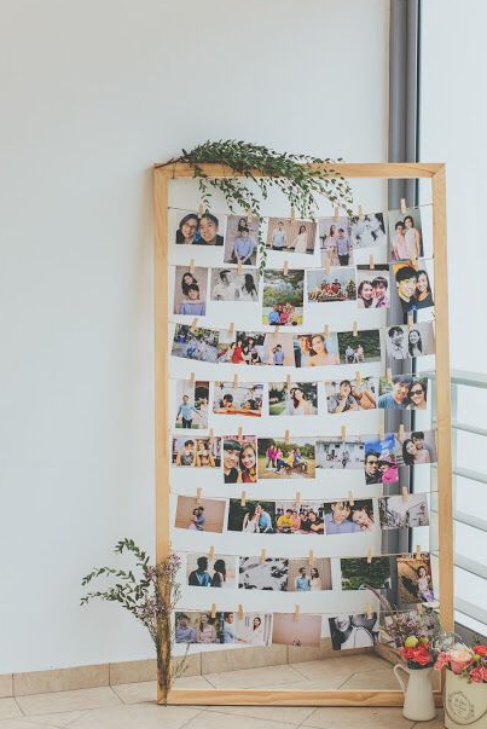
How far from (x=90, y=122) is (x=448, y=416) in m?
1.43

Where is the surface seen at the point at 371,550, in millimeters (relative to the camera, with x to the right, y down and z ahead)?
(412, 598, 3250)

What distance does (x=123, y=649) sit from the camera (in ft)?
10.8

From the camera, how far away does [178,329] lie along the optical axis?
10.3 feet

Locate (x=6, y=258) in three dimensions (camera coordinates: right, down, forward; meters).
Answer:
(-0.71, -0.32, 3.05)

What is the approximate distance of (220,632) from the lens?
3.18 m

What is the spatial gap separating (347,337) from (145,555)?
3.08 ft

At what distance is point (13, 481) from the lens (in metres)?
3.11

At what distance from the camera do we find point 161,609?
122 inches

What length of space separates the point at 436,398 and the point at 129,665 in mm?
1310

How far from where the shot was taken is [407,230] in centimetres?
314

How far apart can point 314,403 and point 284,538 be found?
472mm

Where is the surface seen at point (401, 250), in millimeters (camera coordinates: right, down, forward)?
(494, -354, 3146)

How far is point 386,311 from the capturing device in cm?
347

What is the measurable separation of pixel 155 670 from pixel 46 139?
173 cm

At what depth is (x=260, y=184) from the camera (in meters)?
3.22

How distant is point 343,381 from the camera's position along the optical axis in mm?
3182

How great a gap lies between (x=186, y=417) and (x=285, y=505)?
42 centimetres
